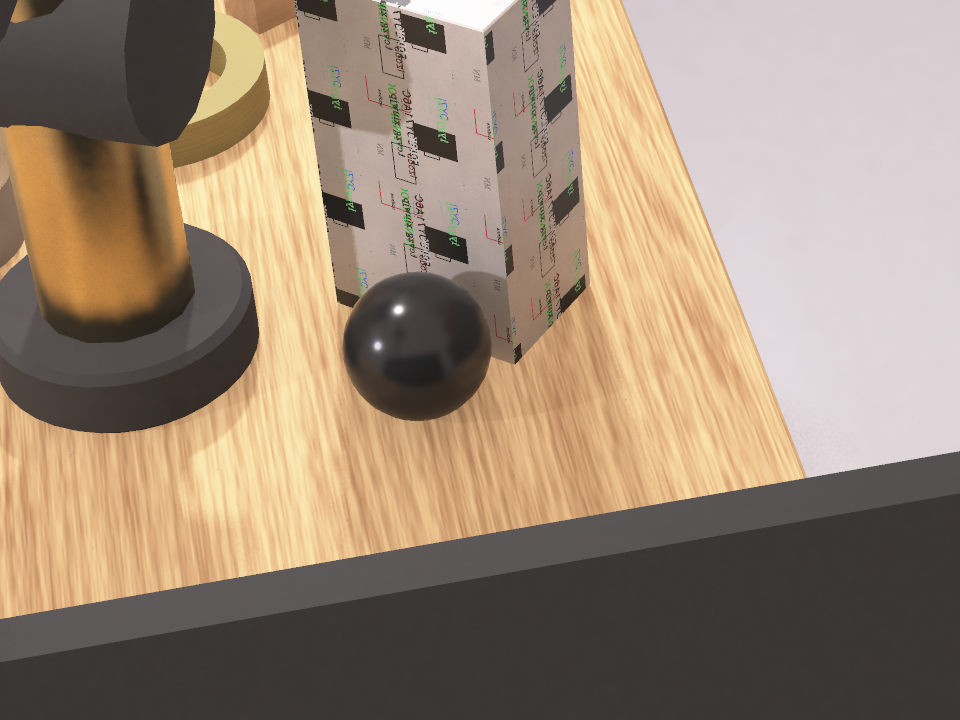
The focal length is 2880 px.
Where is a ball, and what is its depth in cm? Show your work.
Position in the image: (416, 346)
Edges: (342, 346), (490, 346)
Size in pixels = 490 - 342 = 148 px
Physical size ≈ 6.5 cm
Depth = focal length * physical size / size in pixels = 2880 * 6.5 / 148 = 126.5 cm
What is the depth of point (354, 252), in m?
1.338
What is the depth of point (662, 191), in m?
1.416
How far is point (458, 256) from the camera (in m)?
1.299
